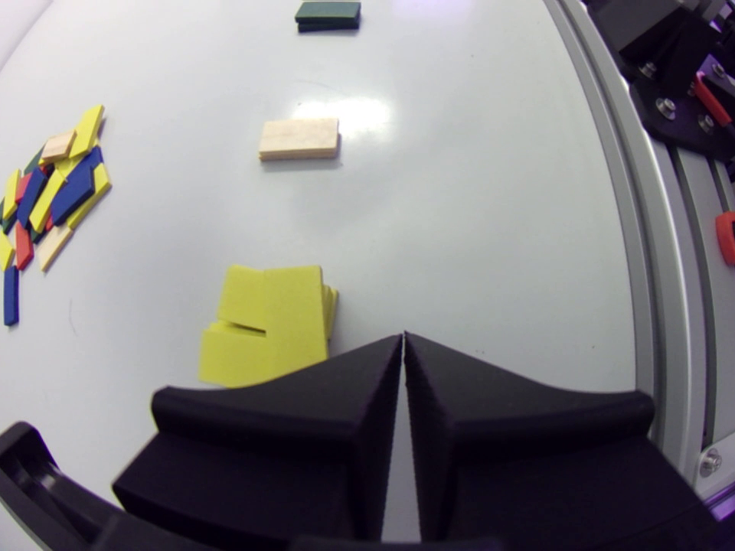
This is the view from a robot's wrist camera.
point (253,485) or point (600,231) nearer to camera point (253,485)
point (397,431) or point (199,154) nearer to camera point (397,431)
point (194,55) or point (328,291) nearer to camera point (328,291)
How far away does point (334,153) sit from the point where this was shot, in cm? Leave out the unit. 15.9
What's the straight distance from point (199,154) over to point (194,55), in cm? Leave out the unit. 9.8
